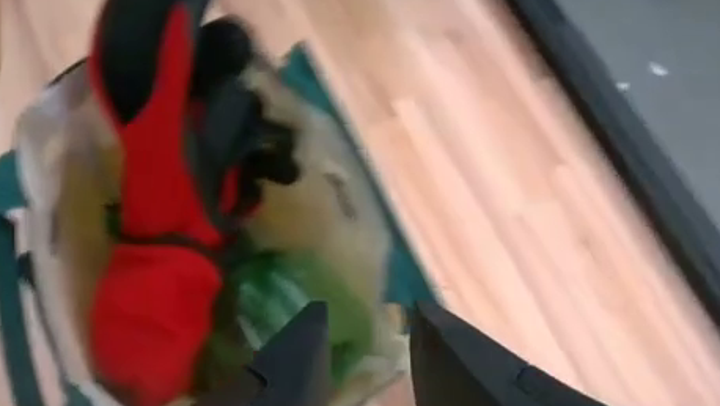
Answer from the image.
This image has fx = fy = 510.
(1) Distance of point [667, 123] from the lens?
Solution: The camera sees point [667, 123] at a depth of 171.2 centimetres.
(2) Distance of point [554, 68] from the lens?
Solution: The camera sees point [554, 68] at a depth of 47.1 centimetres.
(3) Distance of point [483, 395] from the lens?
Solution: The camera sees point [483, 395] at a depth of 6.9 centimetres.
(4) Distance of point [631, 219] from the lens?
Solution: The camera sees point [631, 219] at a depth of 43.7 centimetres.
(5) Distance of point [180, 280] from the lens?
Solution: The camera sees point [180, 280] at a depth of 21.8 centimetres.
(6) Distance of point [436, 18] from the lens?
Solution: The camera sees point [436, 18] at a depth of 46.8 centimetres.
